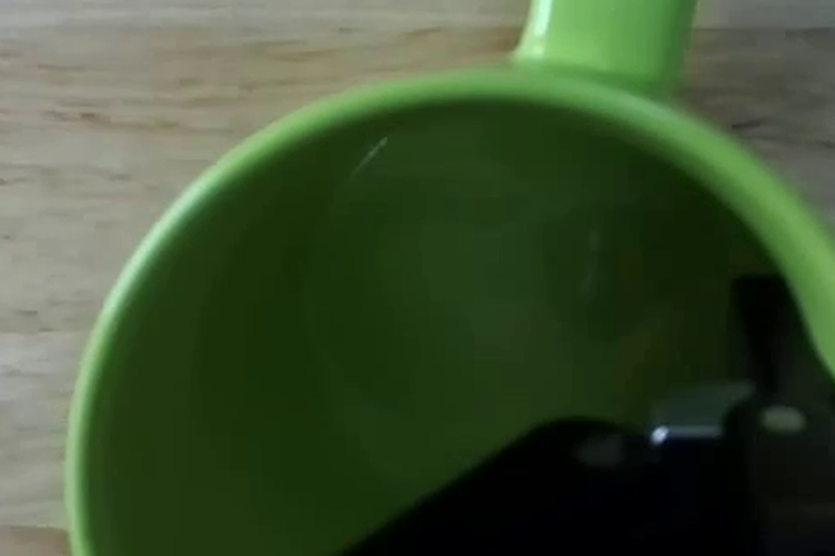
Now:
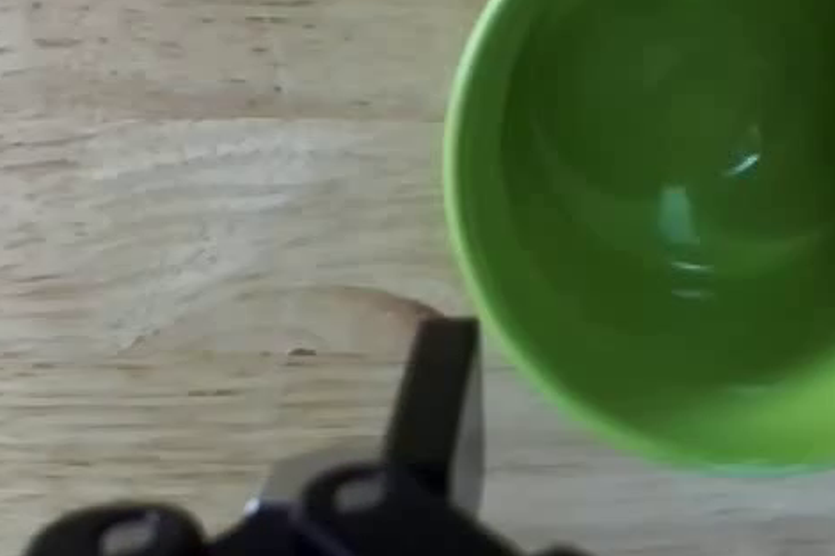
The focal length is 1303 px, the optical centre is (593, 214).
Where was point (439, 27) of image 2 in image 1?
[120, 222]
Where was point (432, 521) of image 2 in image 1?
on the gripper
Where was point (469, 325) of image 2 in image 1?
on the gripper
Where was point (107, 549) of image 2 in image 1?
on the gripper
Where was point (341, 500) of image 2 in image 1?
on the gripper
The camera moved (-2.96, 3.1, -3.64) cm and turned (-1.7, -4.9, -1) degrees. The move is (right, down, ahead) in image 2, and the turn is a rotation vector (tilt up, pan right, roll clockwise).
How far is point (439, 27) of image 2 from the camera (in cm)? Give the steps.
In image 1: (120, 222)
Lens distortion: small
With the camera's turn undone = (120, 222) rotated by (1.7, 4.9, 1) degrees = (243, 177)
Parallax in x = 243 - 439 = -196 px
Pixels from centre = 243 - 593 = -350 px
Depth = (focal length × move right - pixels from centre × move ahead) / parallax = (1303 × (-2.96) - (-350) × (-3.64)) / (-196) = (-3856.88 - 1274) / (-196) = -5130.88 / (-196) = 26.2 cm
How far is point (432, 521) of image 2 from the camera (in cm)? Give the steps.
In image 1: it moves with the camera, so can't triangulate
Depth ≈ 11.2 cm
